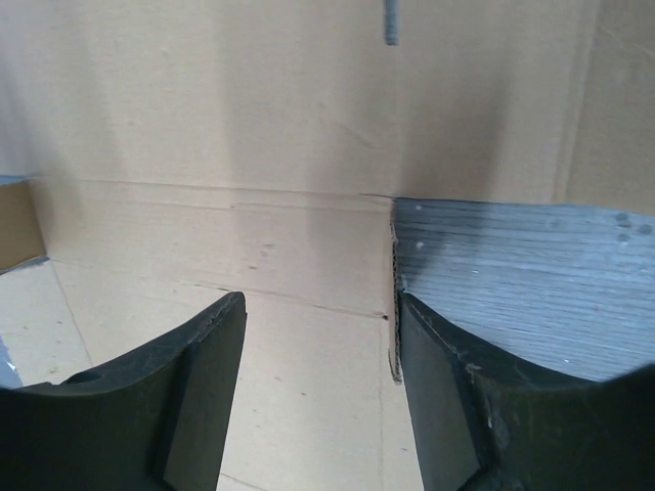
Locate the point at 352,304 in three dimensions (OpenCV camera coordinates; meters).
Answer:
(0.016, 0.028, 0.206)

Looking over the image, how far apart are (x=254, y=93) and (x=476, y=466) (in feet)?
0.547

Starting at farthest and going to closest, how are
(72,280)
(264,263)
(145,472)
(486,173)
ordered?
(72,280) → (264,263) → (486,173) → (145,472)

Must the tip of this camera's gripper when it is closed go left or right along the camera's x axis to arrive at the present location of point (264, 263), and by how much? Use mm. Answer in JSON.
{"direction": "left", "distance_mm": 29}

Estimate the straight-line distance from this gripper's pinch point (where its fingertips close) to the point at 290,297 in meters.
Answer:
0.074

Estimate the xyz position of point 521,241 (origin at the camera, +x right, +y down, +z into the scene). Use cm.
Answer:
(8.1, -0.3, 16.2)

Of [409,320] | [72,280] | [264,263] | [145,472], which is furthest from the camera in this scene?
[72,280]

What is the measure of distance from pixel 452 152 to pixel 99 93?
0.623 ft

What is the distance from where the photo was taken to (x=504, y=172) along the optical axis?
15.4 cm

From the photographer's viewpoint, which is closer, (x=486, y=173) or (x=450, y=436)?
(x=450, y=436)

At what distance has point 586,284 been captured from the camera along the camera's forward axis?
0.519 ft

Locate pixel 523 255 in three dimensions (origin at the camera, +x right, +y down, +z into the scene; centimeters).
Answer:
(8.2, 0.2, 16.3)

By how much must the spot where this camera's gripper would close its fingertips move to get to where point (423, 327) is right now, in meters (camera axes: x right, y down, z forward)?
(0.029, 0.003, -0.043)

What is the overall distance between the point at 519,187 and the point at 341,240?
3.17 inches

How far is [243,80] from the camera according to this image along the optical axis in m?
0.182

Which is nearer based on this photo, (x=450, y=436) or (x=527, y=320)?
(x=450, y=436)

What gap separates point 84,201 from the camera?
25.9 centimetres

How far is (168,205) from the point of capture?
0.231 metres

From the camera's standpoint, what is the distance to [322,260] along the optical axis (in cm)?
20.3

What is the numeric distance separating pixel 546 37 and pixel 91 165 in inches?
9.57

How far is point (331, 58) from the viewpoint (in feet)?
0.534

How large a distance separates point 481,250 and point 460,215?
18 millimetres

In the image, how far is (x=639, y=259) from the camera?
0.483 feet

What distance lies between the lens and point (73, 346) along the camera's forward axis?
340 millimetres

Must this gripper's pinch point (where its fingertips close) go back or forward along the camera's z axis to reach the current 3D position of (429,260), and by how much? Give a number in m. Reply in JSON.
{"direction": "forward", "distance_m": 0.031}

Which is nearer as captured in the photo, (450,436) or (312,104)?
(450,436)

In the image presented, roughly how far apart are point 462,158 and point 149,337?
24.3cm
